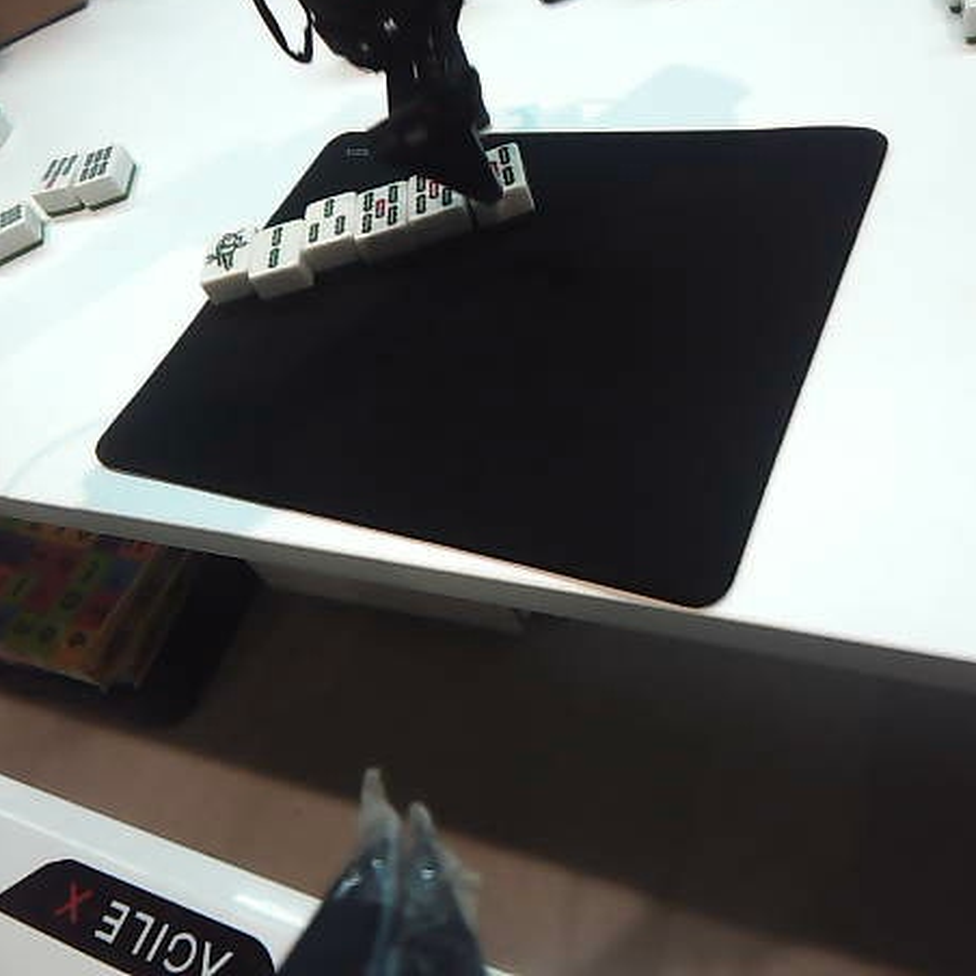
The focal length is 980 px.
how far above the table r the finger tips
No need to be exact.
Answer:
25 centimeters
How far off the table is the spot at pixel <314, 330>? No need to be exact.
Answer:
0 centimeters
